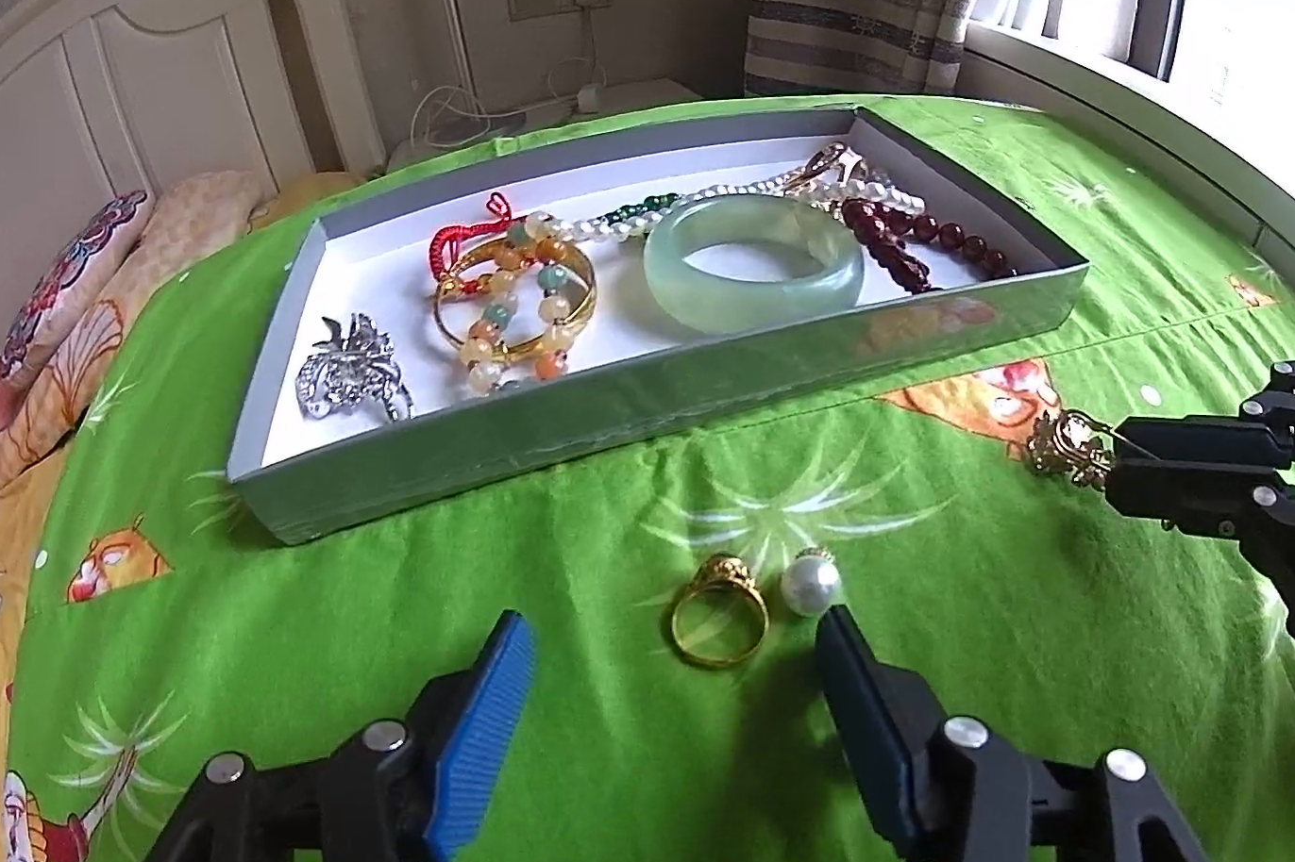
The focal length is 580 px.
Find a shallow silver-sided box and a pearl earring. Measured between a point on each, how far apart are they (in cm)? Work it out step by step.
Shallow silver-sided box: at (639, 422), depth ≈ 15.5 cm
Pearl earring: at (810, 584), depth ≈ 12.4 cm
Gap across the image ≈ 5.5 cm
Depth gap = 15.5 - 12.4 = 3.1 cm
Total distance = √(gap across the image² + depth gap²) = √(5.5² + 3.1²) = 6.3 cm
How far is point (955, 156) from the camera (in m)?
0.298
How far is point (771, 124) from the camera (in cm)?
26.2
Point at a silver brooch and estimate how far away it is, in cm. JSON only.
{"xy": [350, 372], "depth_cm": 17.2}
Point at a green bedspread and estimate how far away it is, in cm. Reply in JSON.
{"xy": [582, 801], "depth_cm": 10.7}
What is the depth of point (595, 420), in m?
0.149
